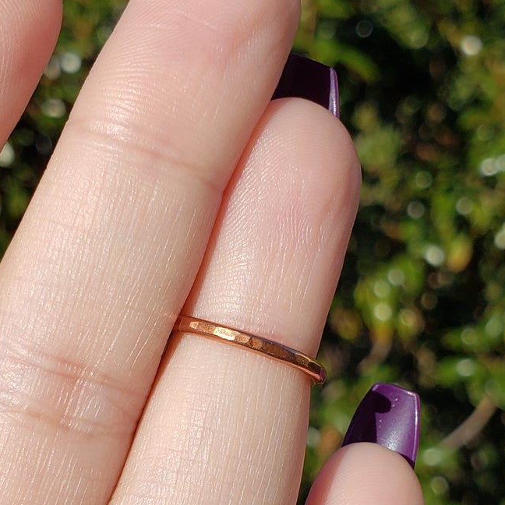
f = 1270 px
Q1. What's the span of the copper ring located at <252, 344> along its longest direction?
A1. 1.6 cm

